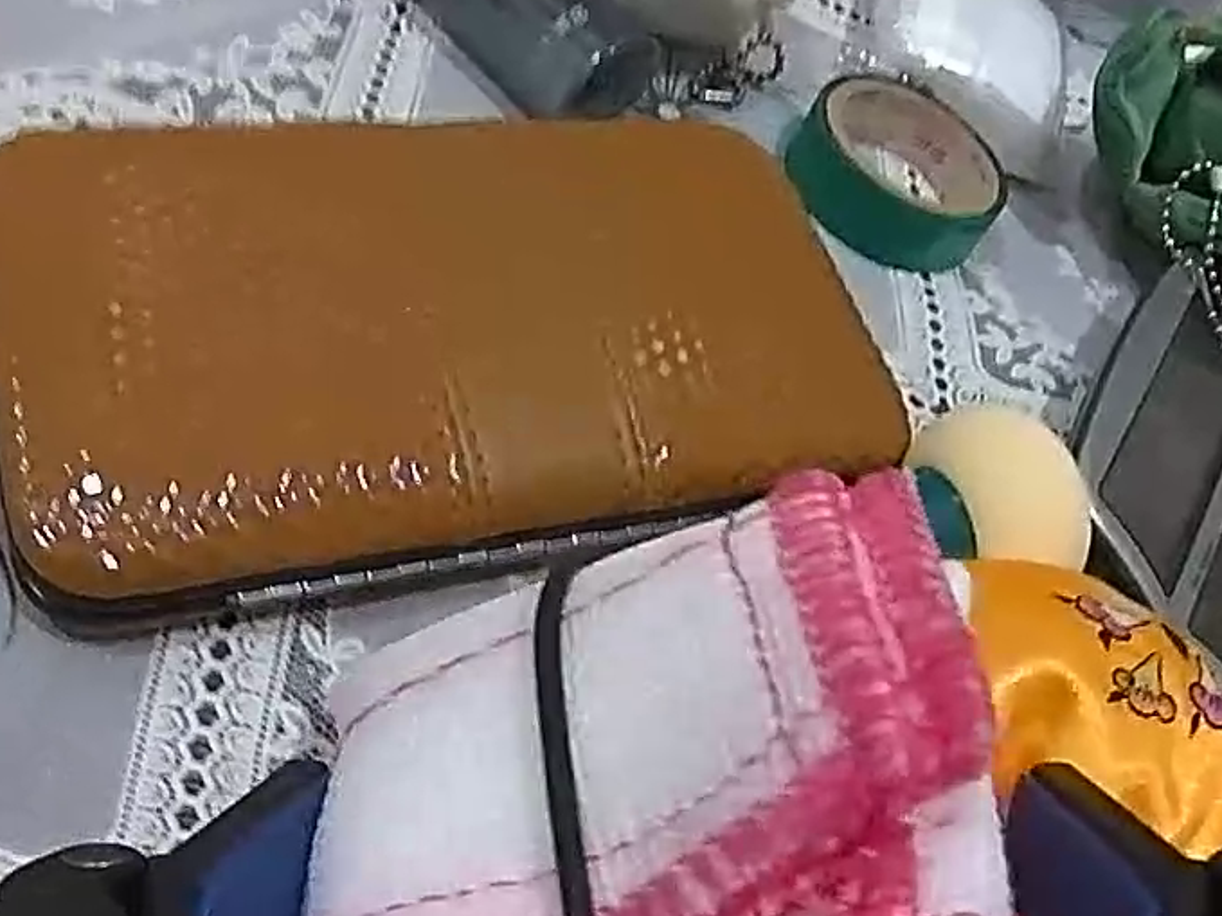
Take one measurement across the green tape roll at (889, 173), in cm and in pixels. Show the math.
True span ~ 4.5 cm
Edge pixels: (806, 112), (980, 237)
Apparent span = sqrt((980 - 806)**2 + (237 - 112)**2) = 214 px
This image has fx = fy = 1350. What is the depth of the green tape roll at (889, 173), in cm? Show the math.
Depth = focal length * true span / apparent span = 1350 * 4.5 / 214 = 28.4 cm
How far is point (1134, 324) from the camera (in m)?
0.26
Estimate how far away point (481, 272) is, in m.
0.20
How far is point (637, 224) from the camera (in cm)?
22.0
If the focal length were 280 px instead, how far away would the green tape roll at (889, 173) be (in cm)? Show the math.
Depth = focal length * true span / apparent span = 280 * 4.5 / 214 = 5.9 cm
